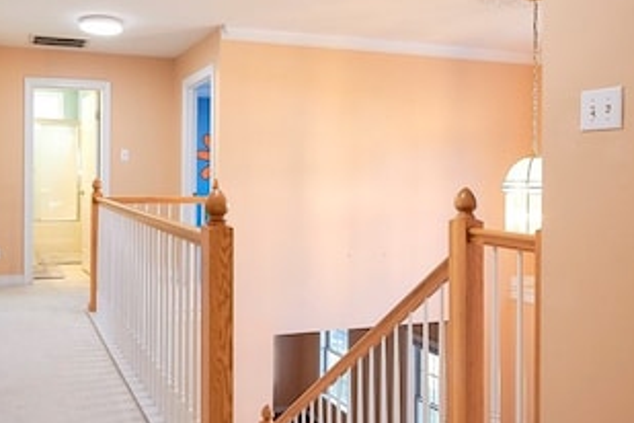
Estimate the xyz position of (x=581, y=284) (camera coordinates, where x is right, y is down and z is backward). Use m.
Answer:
(0.73, 0.20, -1.85)

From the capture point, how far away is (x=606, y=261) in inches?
70.1

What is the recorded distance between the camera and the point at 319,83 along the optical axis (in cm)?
500

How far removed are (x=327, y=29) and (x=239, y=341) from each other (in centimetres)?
272

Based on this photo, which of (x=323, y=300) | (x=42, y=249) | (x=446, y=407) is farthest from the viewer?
(x=42, y=249)

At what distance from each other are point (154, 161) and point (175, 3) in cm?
224

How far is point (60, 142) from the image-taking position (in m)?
7.06

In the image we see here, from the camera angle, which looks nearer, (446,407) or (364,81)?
(446,407)

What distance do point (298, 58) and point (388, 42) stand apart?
876mm

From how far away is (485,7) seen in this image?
4.26 m

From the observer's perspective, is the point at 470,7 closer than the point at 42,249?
Yes

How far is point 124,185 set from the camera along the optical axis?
18.0ft

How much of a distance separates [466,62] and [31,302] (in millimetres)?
4571

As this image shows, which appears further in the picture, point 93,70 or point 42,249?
point 42,249

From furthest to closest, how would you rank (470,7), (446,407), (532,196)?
1. (470,7)
2. (532,196)
3. (446,407)

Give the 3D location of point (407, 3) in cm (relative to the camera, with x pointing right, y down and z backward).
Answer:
(59, -148, -409)

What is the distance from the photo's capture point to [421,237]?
5661mm

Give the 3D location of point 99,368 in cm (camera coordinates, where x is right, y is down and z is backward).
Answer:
(-122, 88, -298)

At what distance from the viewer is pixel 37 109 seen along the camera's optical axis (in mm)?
6938

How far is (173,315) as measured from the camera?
2.34 meters

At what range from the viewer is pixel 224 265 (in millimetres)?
1829

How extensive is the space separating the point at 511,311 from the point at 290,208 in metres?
2.31

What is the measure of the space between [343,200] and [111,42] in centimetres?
258
